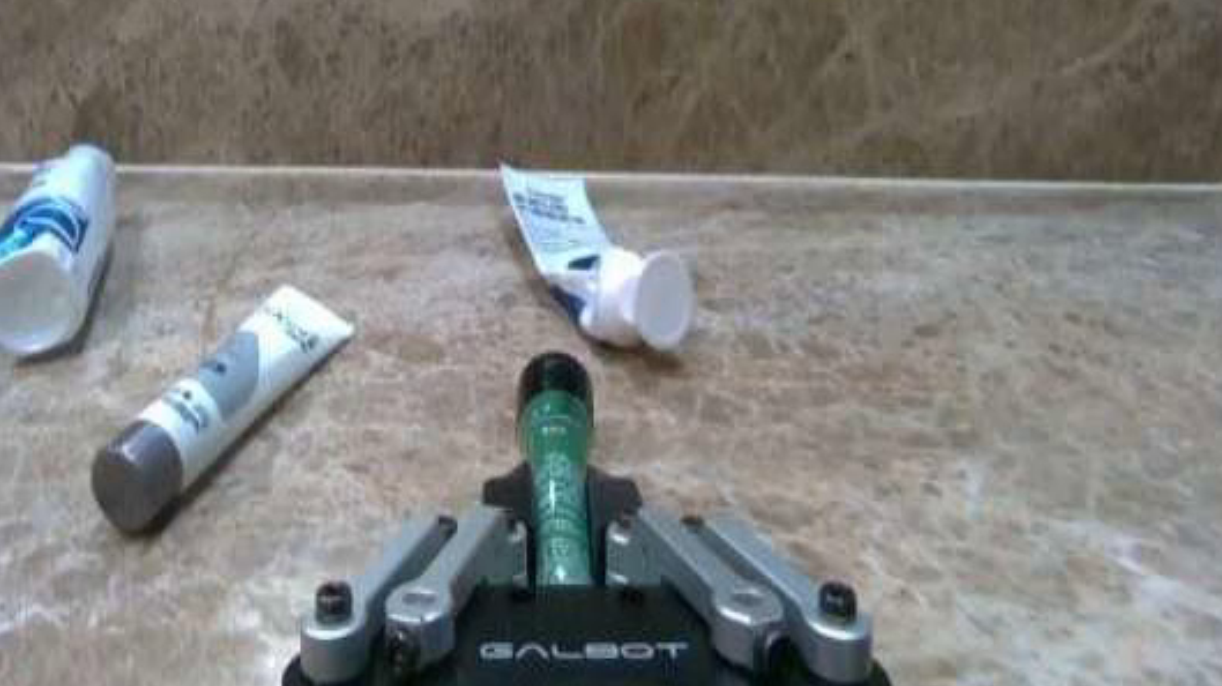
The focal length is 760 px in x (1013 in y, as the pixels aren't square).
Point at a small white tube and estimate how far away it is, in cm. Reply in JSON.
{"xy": [202, 414], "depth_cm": 23.3}
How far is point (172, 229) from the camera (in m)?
0.40
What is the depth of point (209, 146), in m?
0.47
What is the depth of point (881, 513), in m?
0.23
